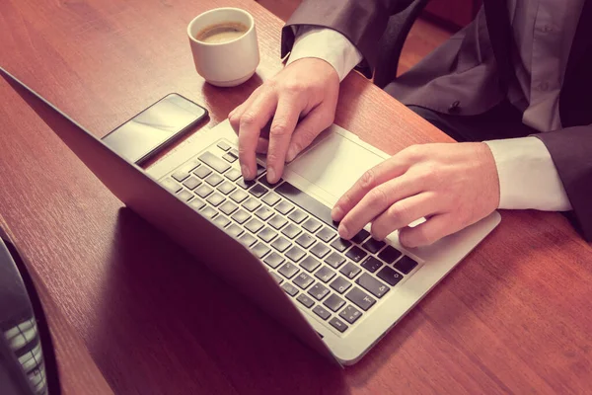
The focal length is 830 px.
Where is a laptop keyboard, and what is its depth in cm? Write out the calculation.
Pixel: (292, 237)
Edges: (184, 164), (381, 298)
Apparent span = √((381 − 184)² + (298 − 164)²) = 238 px
Real span ≈ 23.2 cm
Distance = focal length × real span ÷ apparent span = 830 × 23.2 ÷ 238 = 80.9 cm
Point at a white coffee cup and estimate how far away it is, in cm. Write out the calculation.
Pixel: (227, 52)
Edges: (215, 9), (234, 85)
Apparent span = √((234 − 215)² + (85 − 9)²) = 78 px
Real span ≈ 9.0 cm
Distance = focal length × real span ÷ apparent span = 830 × 9.0 ÷ 78 = 95.8 cm
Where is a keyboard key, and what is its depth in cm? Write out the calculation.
Pixel: (306, 202)
Edges: (280, 185), (336, 226)
Apparent span = √((336 − 280)² + (226 − 185)²) = 69 px
Real span ≈ 7.1 cm
Distance = focal length × real span ÷ apparent span = 830 × 7.1 ÷ 69 = 85.4 cm
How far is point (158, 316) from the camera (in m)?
0.784
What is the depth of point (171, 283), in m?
0.805
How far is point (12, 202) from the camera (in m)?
0.883
